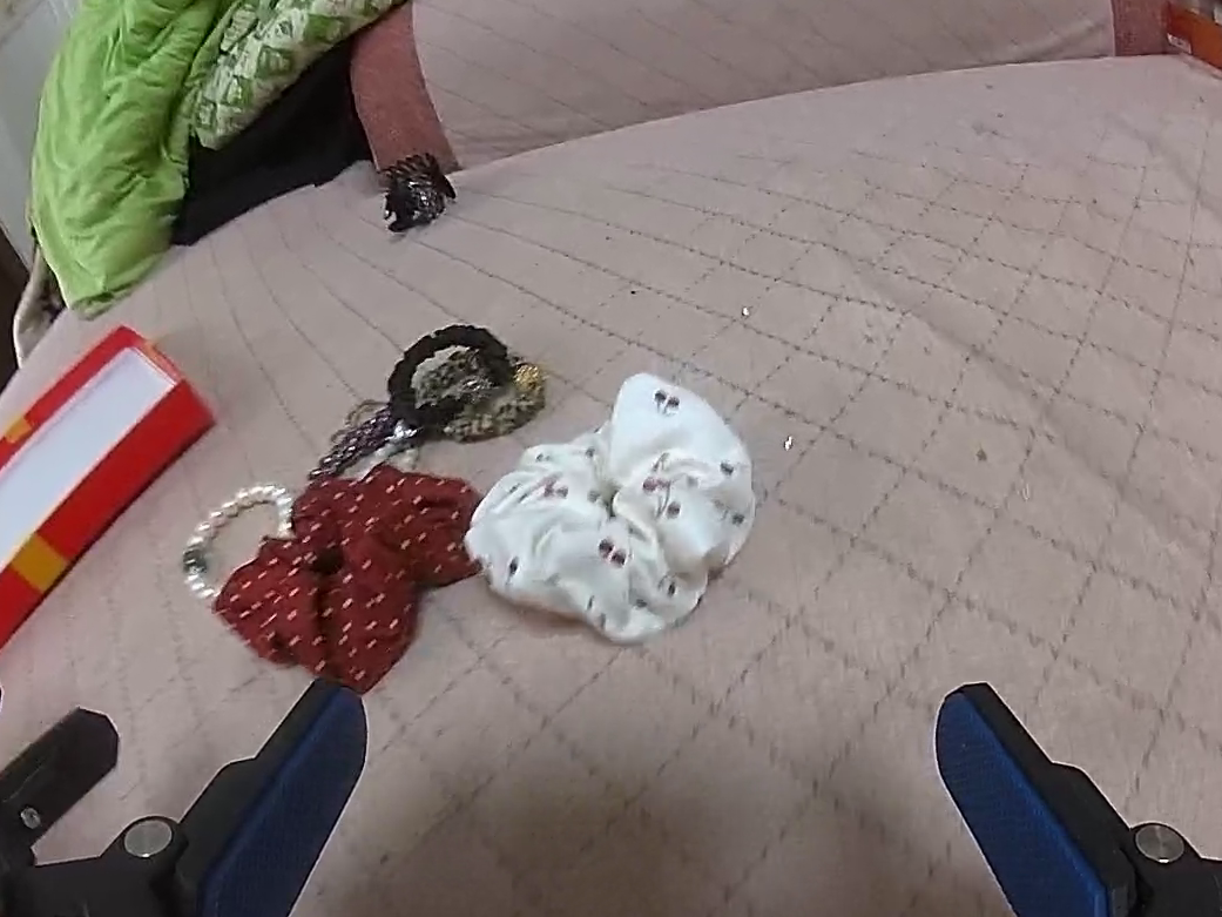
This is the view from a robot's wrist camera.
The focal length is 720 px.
- What width must the gripper clear to close on the white scrunchie at [622, 524]?
Options: 3.9 cm | 7.7 cm | 2.0 cm | 15.3 cm
- 7.7 cm
